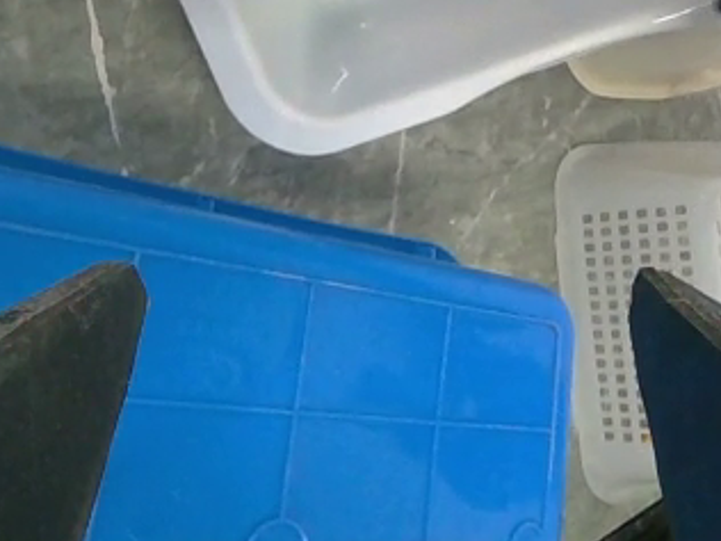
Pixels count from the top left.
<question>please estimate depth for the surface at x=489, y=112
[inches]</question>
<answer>23.8 inches from the camera.</answer>
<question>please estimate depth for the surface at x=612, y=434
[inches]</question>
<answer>24.9 inches from the camera.</answer>
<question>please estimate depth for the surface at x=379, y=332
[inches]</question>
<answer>15.3 inches from the camera.</answer>
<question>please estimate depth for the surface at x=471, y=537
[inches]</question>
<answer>16.3 inches from the camera.</answer>
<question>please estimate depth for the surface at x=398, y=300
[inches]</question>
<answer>15.5 inches from the camera.</answer>
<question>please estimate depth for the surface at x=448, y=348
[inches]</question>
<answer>16.1 inches from the camera.</answer>
